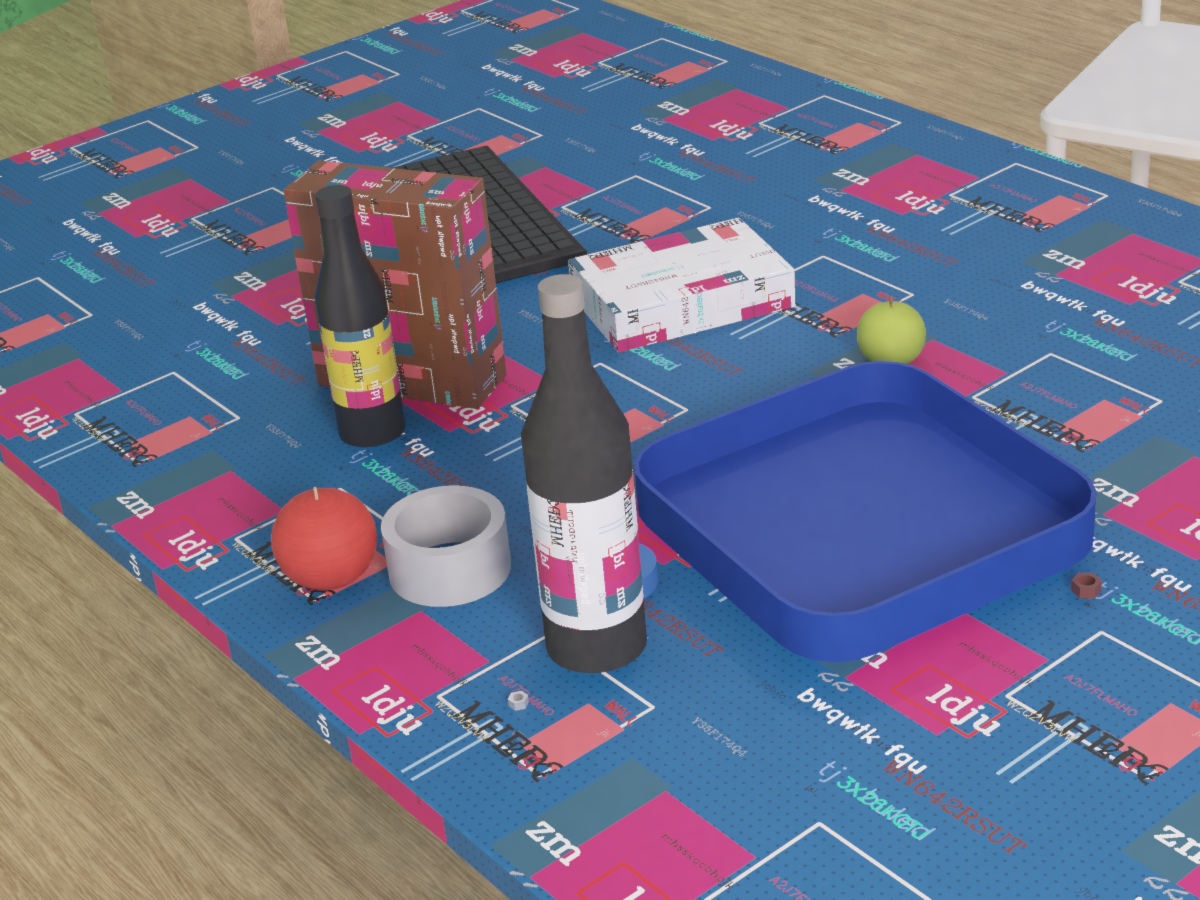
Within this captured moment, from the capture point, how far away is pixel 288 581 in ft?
5.302

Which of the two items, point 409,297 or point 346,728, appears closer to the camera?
point 346,728

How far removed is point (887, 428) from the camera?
1732 millimetres

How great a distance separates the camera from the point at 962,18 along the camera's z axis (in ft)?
14.647

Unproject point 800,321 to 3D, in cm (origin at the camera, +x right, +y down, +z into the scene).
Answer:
(18.9, -12.1, 190.8)

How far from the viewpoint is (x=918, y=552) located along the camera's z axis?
157.6 centimetres

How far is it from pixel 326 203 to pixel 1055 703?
71.0 cm

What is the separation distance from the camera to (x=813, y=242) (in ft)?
6.707

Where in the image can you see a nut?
(518, 700)

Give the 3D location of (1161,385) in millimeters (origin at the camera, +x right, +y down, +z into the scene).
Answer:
(487, -56, 1761)

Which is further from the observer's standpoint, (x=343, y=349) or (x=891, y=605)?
(x=343, y=349)

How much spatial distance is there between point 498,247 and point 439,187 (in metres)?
0.307

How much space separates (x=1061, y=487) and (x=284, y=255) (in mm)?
891

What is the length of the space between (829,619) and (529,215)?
787 mm

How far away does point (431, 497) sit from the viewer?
1.618 metres

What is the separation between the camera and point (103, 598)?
285.3 centimetres

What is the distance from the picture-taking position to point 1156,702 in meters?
1.410

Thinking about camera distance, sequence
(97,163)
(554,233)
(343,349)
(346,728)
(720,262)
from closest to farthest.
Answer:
(346,728) < (343,349) < (720,262) < (554,233) < (97,163)

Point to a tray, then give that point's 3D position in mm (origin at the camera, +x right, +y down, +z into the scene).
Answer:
[863,508], at (212, 47, 1633)
